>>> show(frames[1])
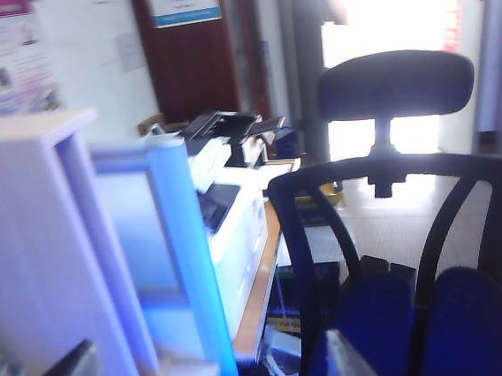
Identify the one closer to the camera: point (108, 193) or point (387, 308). point (108, 193)
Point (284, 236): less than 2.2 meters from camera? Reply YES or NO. YES
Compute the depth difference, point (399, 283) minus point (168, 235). 0.138 meters
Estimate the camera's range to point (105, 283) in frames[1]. 0.624 meters
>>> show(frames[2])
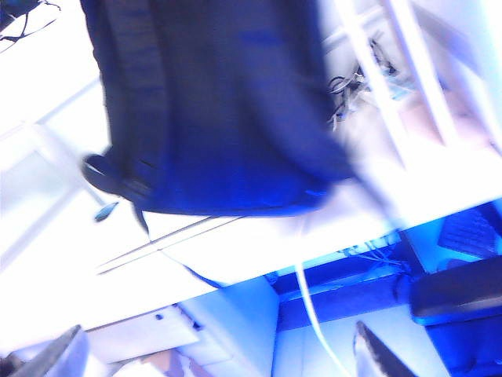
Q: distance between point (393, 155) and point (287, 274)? 0.970 meters
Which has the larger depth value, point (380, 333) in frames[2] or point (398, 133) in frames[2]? point (380, 333) in frames[2]
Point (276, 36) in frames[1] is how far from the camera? 2.377 meters
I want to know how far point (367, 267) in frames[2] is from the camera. 1.441 meters
